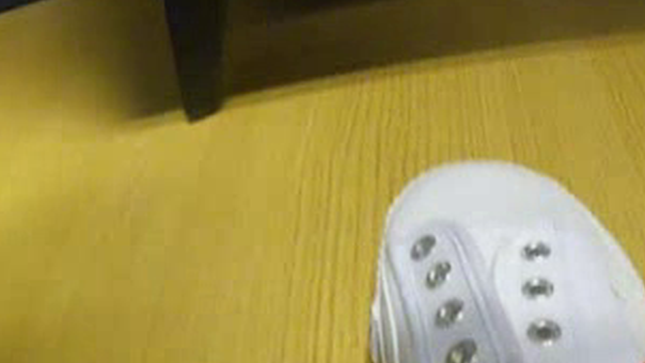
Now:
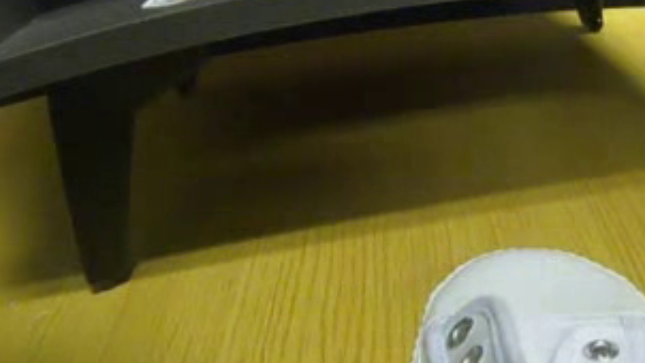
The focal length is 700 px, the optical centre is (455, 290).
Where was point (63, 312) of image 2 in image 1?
[162, 142]
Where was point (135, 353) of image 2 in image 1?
[222, 179]
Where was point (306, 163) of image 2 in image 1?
[362, 23]
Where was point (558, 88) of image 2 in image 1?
out of view
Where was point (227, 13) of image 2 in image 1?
out of view
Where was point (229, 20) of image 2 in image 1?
out of view
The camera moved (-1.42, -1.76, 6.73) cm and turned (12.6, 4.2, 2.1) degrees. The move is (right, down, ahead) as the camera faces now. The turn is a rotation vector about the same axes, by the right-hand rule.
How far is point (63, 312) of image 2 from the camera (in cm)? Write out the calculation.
In image 1: (162, 142)
Lens distortion: too large to triangulate
Estimated depth ~ 26.3 cm
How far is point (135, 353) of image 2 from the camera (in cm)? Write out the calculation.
In image 1: (222, 179)
Lens distortion: too large to triangulate
Estimated depth ~ 24.1 cm
